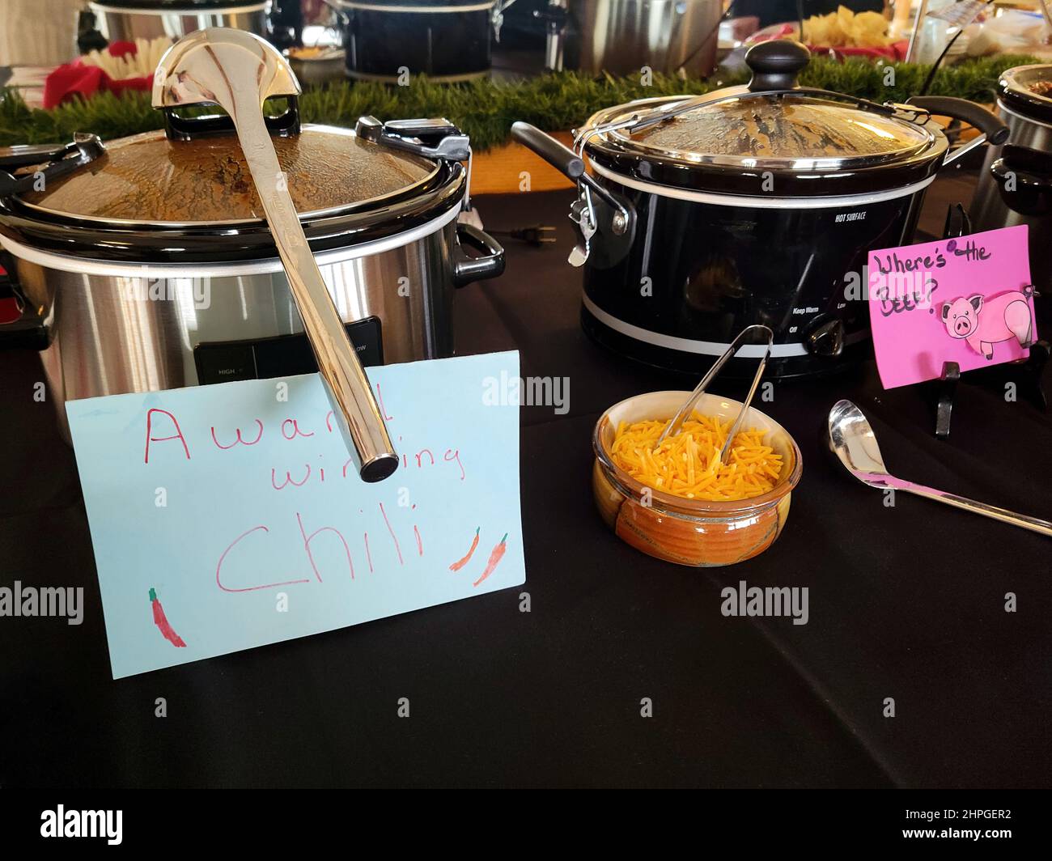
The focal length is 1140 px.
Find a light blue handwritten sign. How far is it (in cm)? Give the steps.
Pixel: (294, 507)
Opposite edges: (95, 542), (518, 466)
Size in pixels = √((518 - 95)² + (542 - 466)²) = 430 px
Physical size ≈ 27.3 cm
Distance = focal length · physical size / size in pixels = 1140 · 27.3 / 430 = 72.4 cm
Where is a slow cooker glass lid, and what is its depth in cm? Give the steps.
Pixel: (227, 179)
Opposite edges: (22, 198), (435, 167)
Size in pixels = √((435 - 22)² + (198 - 167)²) = 414 px
Physical size ≈ 28.4 cm
Distance = focal length · physical size / size in pixels = 1140 · 28.4 / 414 = 78.2 cm
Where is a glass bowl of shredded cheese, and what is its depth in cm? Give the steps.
Pixel: (693, 478)
Opposite edges: (596, 459), (788, 499)
Size in pixels = √((788 - 596)² + (499 - 459)²) = 196 px
Physical size ≈ 13.9 cm
Distance = focal length · physical size / size in pixels = 1140 · 13.9 / 196 = 80.8 cm
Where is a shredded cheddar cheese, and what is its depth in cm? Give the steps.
Pixel: (697, 459)
Opposite edges: (610, 448), (781, 472)
Size in pixels = √((781 - 610)² + (472 - 448)²) = 173 px
Physical size ≈ 12.4 cm
Distance = focal length · physical size / size in pixels = 1140 · 12.4 / 173 = 81.7 cm
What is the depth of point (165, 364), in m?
0.773
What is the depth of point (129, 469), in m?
0.685
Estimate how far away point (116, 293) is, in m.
0.744
